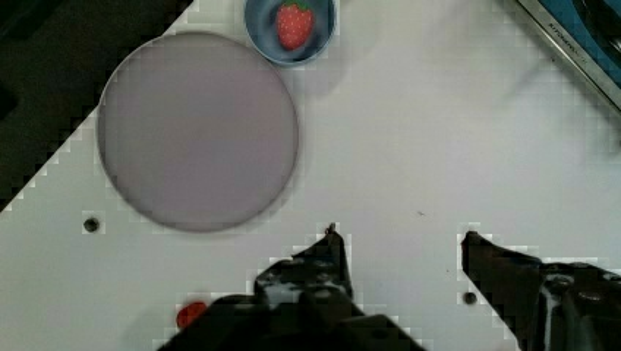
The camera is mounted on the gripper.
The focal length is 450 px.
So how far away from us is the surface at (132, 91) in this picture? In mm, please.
I'd estimate 515 mm.

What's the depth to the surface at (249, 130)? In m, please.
It's about 0.525 m away.

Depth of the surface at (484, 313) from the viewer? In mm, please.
Somewhere near 530 mm.

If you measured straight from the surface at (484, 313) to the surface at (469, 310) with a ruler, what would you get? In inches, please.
Around 0.7 in.

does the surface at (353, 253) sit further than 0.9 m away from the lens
no

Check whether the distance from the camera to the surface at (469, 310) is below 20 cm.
no

